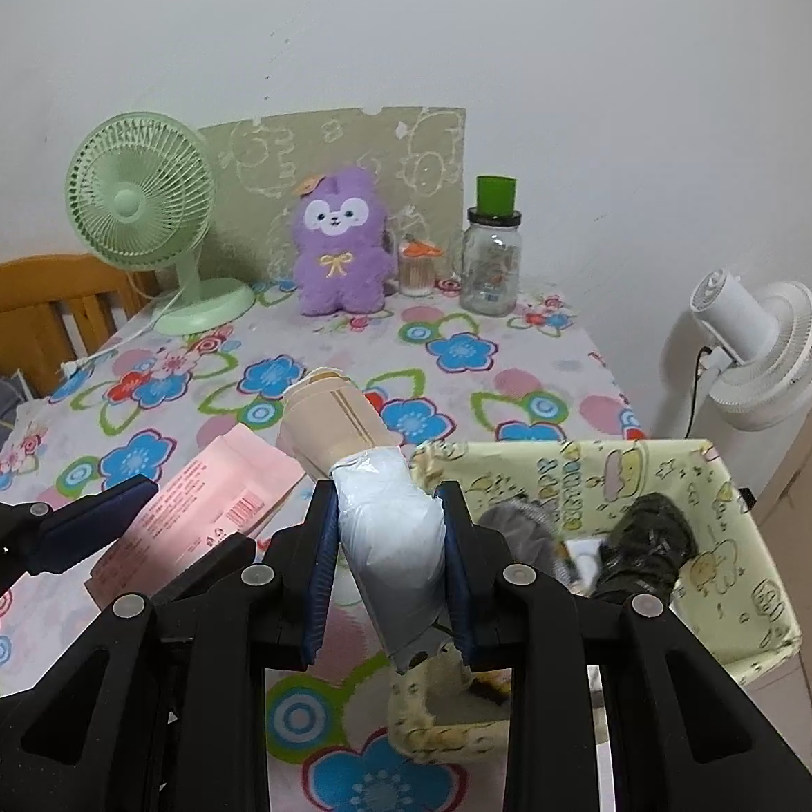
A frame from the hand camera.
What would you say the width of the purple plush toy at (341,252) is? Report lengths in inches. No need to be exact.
5 in
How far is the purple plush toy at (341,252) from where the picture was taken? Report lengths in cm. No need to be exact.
55 cm
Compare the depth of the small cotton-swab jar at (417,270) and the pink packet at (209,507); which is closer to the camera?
the pink packet
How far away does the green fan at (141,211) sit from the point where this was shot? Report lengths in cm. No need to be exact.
42 cm
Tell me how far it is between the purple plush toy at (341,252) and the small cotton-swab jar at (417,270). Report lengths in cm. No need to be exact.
12 cm
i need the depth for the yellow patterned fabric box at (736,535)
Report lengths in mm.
169 mm
